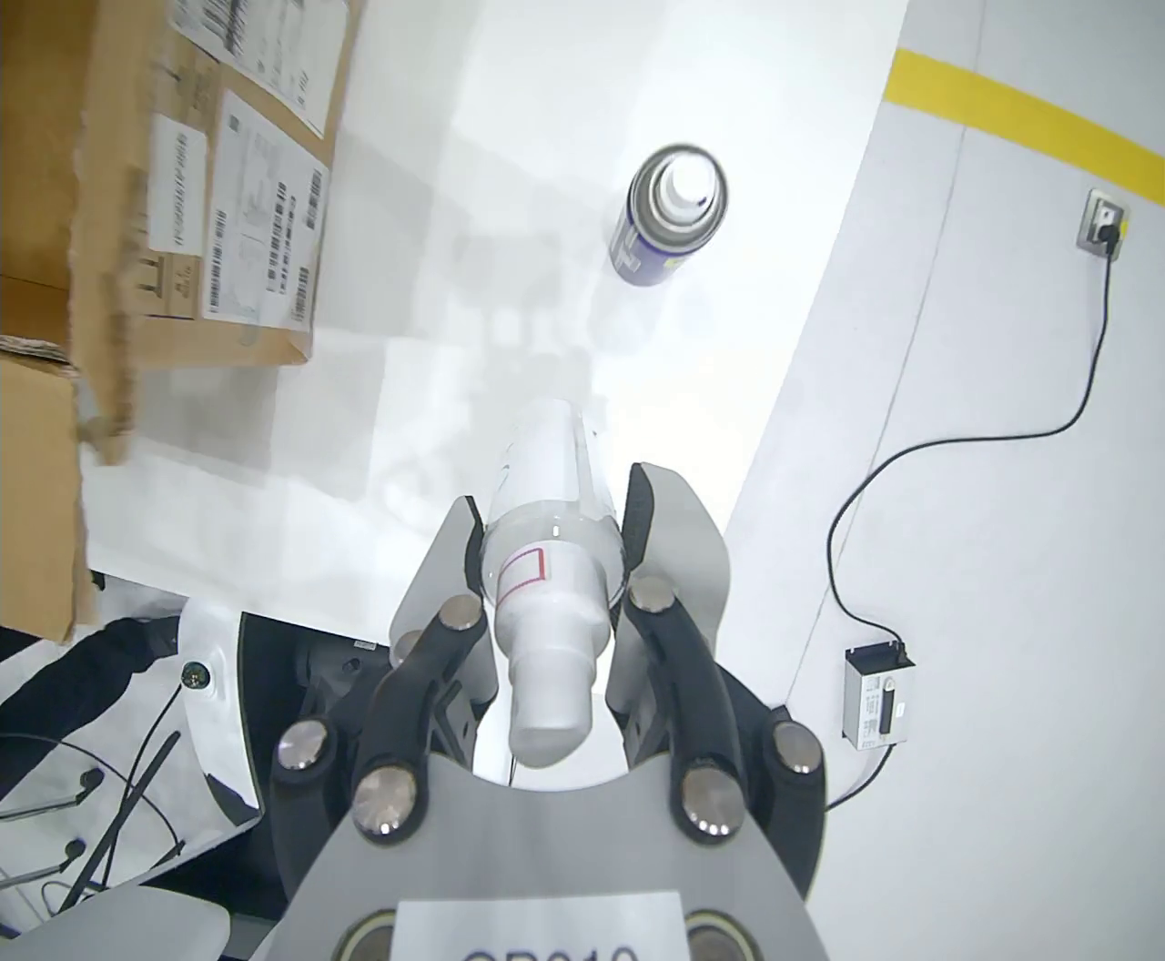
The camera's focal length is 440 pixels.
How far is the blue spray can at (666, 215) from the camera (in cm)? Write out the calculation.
True size ≈ 4.4 cm
Edge pixels: (625, 202), (715, 232)
Apparent size = √((715 - 625)² + (232 - 202)²) = 95 px
Depth = focal length · true size / apparent size = 440 · 4.4 / 95 = 20.4 cm
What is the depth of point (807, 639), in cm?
100.9
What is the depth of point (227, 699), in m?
0.666
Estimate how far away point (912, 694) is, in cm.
97.1
